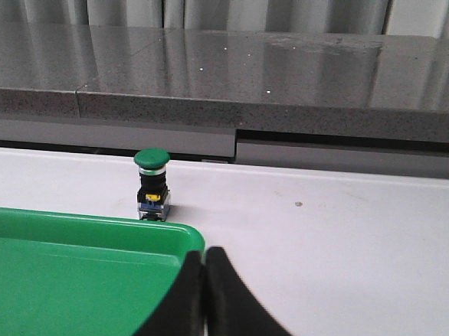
<question>you're the gripper. is the green button at (152,184) less than 70cm from your fingertips?</question>
<answer>Yes.</answer>
